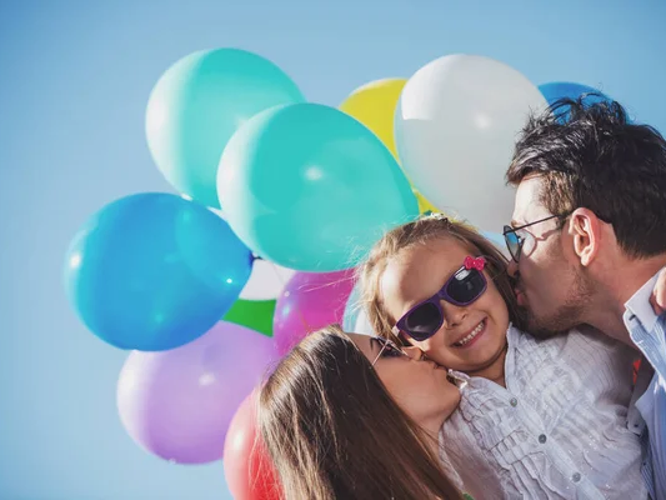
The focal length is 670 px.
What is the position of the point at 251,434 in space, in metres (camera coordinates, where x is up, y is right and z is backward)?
(-0.64, -0.28, -2.30)

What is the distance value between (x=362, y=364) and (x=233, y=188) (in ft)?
3.71

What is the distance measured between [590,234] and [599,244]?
4 cm

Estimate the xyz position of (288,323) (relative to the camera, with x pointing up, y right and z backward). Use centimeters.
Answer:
(-33, -21, -304)

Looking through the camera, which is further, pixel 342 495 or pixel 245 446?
pixel 245 446

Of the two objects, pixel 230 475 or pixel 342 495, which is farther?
pixel 230 475

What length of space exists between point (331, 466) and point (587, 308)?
2.74 feet

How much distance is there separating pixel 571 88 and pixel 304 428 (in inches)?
81.0

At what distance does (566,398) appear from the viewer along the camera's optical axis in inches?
68.2

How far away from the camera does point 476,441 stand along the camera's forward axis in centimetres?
178

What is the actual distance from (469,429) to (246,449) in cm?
87

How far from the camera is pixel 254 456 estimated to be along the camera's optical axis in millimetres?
2172

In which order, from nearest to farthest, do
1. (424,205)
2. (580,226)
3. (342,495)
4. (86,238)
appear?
(342,495), (580,226), (86,238), (424,205)

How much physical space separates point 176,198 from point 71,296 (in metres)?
0.59

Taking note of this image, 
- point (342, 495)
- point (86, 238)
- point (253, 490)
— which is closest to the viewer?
point (342, 495)

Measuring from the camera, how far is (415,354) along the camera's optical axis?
1.79m

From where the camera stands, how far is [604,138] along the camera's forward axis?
179cm

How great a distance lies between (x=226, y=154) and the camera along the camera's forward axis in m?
2.57

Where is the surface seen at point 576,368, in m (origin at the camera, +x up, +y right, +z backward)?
(-0.32, 0.66, -1.79)

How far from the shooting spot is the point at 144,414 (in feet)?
9.90

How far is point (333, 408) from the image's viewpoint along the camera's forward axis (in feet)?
4.96

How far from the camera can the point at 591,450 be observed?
5.50 feet

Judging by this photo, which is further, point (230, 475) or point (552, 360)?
point (230, 475)
